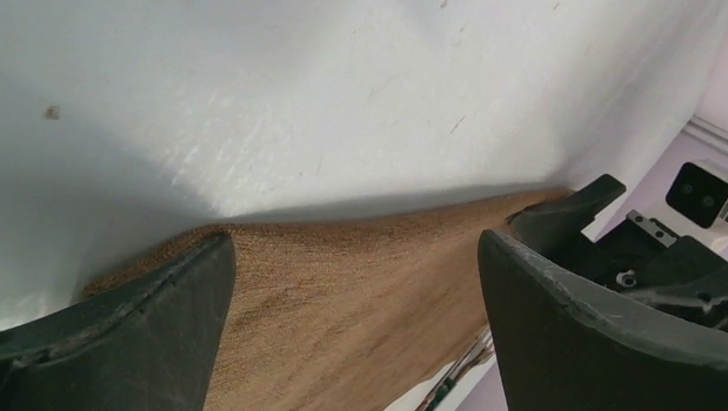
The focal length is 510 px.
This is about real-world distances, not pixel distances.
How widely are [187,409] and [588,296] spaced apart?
0.096 meters

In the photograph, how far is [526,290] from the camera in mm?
110

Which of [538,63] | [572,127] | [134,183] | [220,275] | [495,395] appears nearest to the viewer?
[134,183]

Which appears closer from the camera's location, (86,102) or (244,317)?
(86,102)

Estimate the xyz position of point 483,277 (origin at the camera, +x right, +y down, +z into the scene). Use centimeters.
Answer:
(3.4, 2.0, 14.5)

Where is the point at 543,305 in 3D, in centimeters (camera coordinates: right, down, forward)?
(3.5, 1.9, 10.0)

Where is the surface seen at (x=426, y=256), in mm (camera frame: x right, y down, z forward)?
(34, 28, 279)

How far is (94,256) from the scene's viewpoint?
118 millimetres

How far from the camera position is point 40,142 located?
9.1cm

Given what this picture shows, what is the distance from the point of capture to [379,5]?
13.4cm

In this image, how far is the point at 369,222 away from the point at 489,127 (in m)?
0.080

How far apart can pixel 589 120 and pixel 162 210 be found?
338mm

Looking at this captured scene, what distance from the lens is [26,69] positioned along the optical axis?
0.082m

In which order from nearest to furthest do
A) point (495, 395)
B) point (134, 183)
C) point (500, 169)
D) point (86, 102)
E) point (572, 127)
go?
point (86, 102)
point (134, 183)
point (500, 169)
point (572, 127)
point (495, 395)

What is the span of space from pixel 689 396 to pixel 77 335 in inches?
3.17

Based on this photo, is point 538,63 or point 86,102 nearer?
point 86,102

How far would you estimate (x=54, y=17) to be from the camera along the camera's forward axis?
0.262 feet

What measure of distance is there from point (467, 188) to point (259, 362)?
0.139m

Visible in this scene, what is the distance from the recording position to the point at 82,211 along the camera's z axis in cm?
10.7

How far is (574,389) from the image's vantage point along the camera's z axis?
88 mm

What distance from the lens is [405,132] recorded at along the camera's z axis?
7.38 inches

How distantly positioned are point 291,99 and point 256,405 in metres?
0.170

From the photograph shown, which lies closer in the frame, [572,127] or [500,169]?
[500,169]
